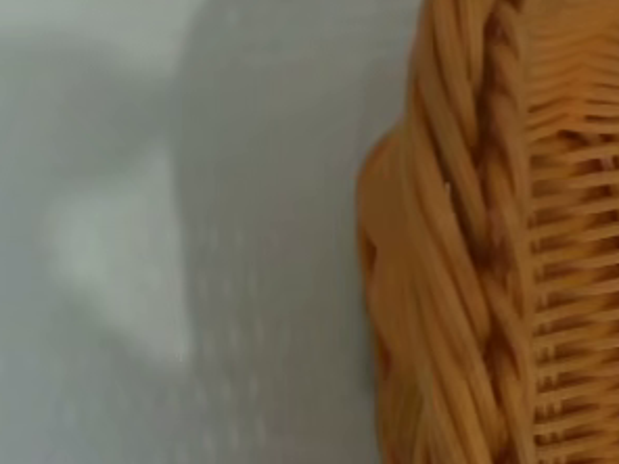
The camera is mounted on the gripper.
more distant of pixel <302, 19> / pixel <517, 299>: Pixel <302, 19>.
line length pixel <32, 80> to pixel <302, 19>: 5.4cm.
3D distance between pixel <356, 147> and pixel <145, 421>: 7.0cm.
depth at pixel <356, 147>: 26.1cm.
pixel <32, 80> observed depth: 24.1cm.
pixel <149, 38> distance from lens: 24.8cm.
